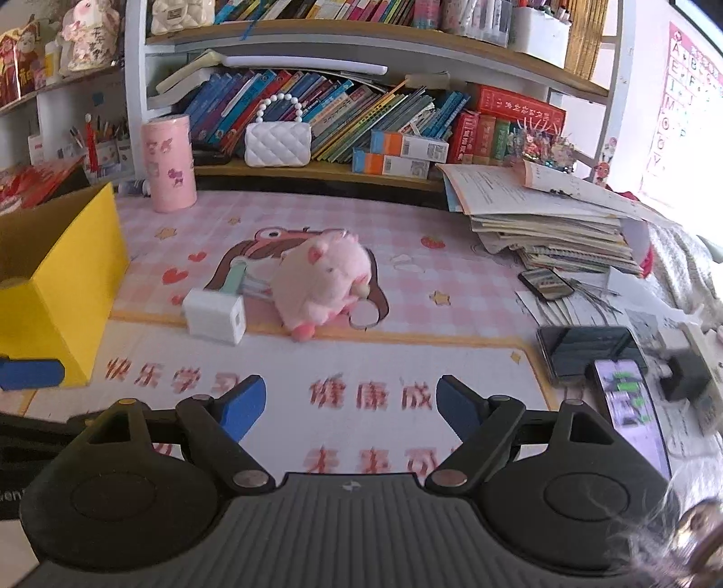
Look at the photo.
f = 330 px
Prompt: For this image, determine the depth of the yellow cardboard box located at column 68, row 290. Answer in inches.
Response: Roughly 9 in.

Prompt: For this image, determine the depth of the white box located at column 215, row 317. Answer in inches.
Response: Roughly 11 in.

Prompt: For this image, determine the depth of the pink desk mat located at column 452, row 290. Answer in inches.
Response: Roughly 16 in.

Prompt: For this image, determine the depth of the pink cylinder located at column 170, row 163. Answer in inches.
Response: Roughly 18 in.

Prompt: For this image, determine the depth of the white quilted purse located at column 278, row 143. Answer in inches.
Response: Roughly 22 in.

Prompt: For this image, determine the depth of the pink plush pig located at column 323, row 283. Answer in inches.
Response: Roughly 11 in.

